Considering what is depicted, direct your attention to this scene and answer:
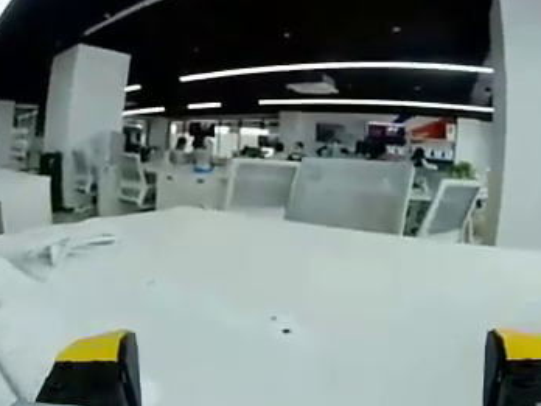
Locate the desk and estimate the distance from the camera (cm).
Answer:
[409,321], 36.5 cm

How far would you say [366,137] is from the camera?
4.122 m

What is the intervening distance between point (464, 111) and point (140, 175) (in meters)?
4.067

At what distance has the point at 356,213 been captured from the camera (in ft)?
3.458

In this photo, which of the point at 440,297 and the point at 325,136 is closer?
the point at 440,297

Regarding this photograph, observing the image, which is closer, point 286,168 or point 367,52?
point 286,168

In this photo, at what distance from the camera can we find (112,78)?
14.151 feet

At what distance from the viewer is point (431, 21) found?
2.875 meters

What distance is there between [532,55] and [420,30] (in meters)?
1.728

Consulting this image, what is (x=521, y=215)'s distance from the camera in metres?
1.772

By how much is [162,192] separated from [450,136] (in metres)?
3.498

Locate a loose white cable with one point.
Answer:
(50, 246)

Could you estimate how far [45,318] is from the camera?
30.4 cm

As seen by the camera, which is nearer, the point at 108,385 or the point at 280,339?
the point at 108,385

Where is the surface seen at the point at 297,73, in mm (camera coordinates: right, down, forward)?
(344, -1772, 4271)

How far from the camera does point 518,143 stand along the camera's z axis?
5.832 feet

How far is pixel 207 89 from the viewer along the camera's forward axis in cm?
463.2

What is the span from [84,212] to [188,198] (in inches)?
82.11

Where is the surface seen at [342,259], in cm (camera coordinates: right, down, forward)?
(14.1, 11.1, 63.3)
